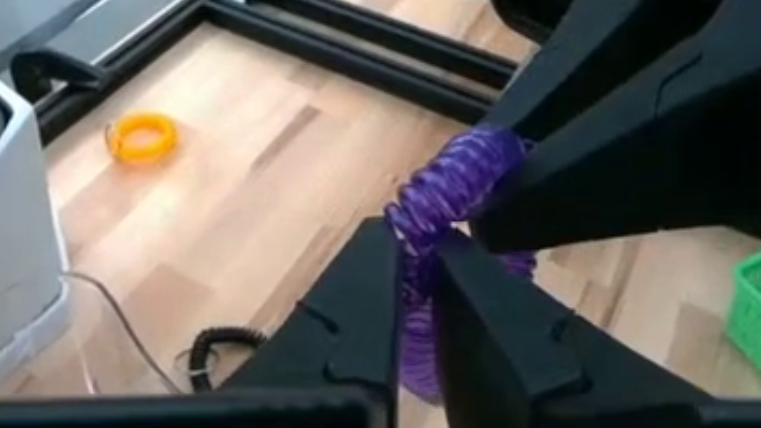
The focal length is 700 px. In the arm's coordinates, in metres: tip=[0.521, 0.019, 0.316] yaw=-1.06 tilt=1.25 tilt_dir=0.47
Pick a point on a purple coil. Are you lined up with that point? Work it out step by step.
Purple coil: at (441, 198)
Spot straight below the gripper: (423, 255)
Error right in the image ≈ 0.001 m
Error up in the image ≈ 0.002 m
Image right, in the arm's axes = (cos(yaw), sin(yaw)) = (cos(-1.06), sin(-1.06)) = (0.489, -0.872)
Image up, in the arm's axes = (-sin(yaw), cos(yaw)) = (0.872, 0.489)
Move = error right * image right + error up * image up = 0.001 * (0.489, -0.872) + 0.002 * (0.872, 0.489) = (0.002, 0.000) m
Goal = tip + move = (0.521, 0.019) + (0.002, 0.000) = (0.523, 0.019) m
Distance to move = sqrt(0.002^2 + 0.000^2) = 0.002 m
Lined up (within 0.02 m)? 0.002 < 0.02, so yes
